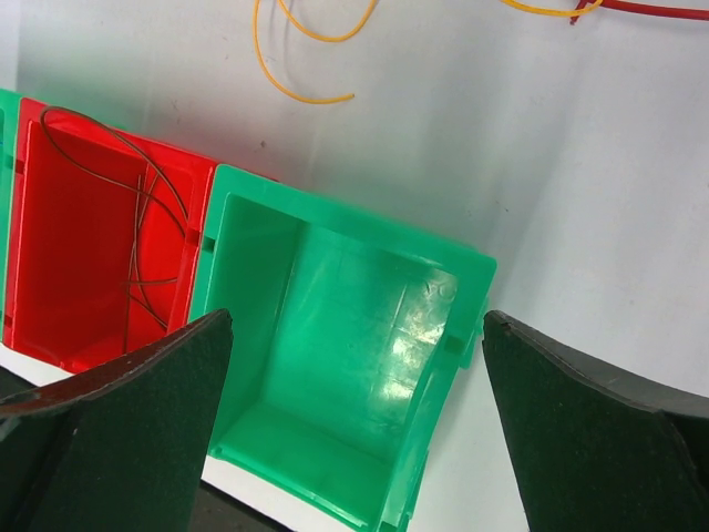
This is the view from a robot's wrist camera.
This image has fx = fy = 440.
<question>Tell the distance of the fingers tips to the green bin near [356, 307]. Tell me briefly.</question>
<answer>The distance separating the green bin near [356, 307] from the fingertips is 4.1 in.</answer>
